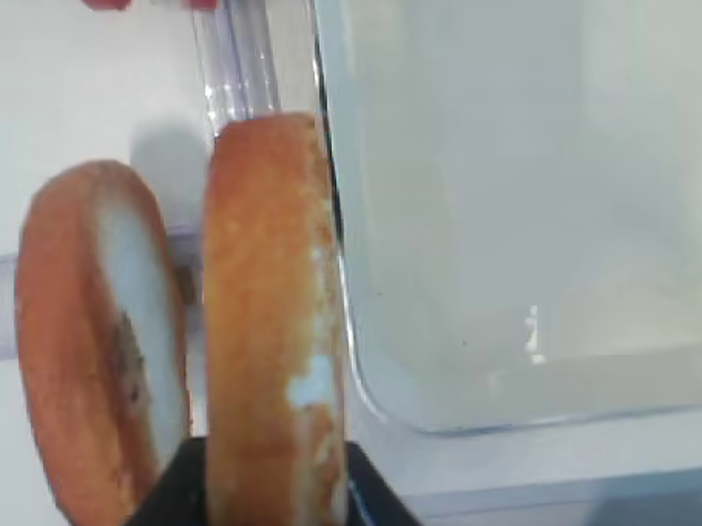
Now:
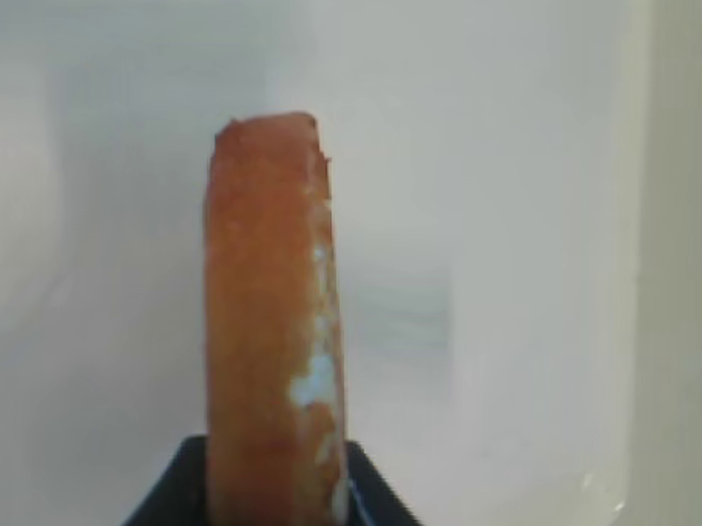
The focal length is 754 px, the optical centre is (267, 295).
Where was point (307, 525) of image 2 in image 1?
moved
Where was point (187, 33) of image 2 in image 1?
out of view
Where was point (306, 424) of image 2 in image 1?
moved
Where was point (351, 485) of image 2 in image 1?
on the gripper
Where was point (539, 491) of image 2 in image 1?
out of view
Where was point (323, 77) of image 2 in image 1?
out of view
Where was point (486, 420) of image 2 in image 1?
out of view
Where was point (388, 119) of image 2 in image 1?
out of view
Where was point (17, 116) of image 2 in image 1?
out of view
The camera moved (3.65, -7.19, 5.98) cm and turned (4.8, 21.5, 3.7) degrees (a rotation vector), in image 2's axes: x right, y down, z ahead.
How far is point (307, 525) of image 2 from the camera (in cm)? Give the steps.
Same point in image 1: it moved, so can't triangulate
Estimated depth ≈ 8.3 cm
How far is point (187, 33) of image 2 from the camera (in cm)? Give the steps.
Same point in image 1: out of view, so can't triangulate
Estimated depth ≈ 17.0 cm
